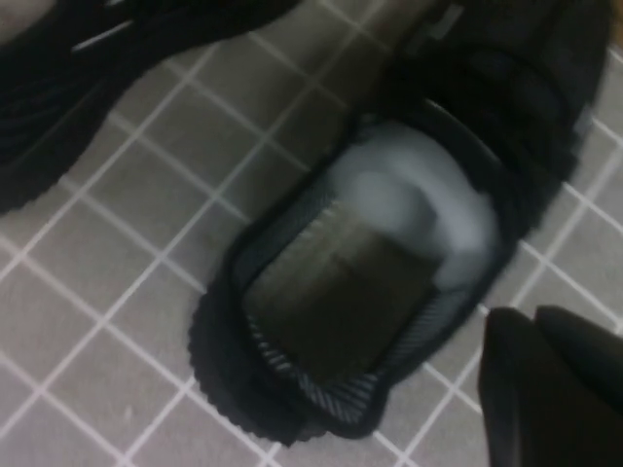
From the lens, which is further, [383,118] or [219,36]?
[219,36]

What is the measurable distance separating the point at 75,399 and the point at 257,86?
17.2 centimetres

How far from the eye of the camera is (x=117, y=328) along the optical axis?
0.883ft

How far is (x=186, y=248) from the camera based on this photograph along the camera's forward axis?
0.28 metres

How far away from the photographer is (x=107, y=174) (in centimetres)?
28.2

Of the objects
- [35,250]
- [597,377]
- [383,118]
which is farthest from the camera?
[35,250]

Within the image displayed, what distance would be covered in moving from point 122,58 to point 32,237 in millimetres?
93

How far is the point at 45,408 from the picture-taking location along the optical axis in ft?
0.85

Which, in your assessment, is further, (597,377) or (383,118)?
(383,118)

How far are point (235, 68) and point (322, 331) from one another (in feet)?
0.46

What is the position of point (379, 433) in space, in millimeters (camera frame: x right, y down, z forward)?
(35, 89, 270)

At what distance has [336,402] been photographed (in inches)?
7.36

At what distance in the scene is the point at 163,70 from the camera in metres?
0.29

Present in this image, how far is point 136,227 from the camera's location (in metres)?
0.28

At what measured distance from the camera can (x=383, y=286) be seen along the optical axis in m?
0.26

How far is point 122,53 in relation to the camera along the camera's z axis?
0.898ft

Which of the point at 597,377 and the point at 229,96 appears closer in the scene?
the point at 597,377

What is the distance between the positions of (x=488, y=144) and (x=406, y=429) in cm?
13.8

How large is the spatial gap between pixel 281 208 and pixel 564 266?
0.16m

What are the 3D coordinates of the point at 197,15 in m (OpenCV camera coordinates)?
(-0.051, -0.108, 0.281)

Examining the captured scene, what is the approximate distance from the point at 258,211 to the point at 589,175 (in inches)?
6.70

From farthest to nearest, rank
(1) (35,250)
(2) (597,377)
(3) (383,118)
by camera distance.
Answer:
1. (1) (35,250)
2. (3) (383,118)
3. (2) (597,377)

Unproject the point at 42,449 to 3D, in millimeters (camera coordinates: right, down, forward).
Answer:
(-113, 91, 257)
